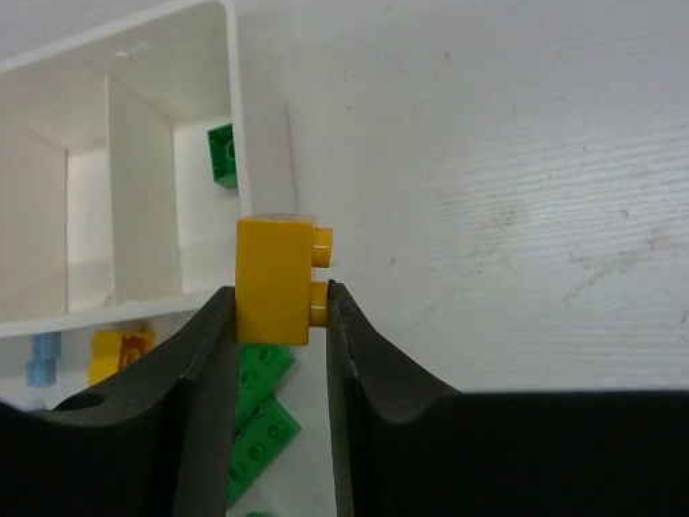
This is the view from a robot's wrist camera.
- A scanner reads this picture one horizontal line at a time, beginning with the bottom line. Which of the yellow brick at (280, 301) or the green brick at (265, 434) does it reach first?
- The green brick.
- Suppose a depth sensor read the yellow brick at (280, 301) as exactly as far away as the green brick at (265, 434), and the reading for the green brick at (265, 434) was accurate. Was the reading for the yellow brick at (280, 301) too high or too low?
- Too high.
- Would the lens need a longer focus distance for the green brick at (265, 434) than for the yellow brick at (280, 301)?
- Yes.
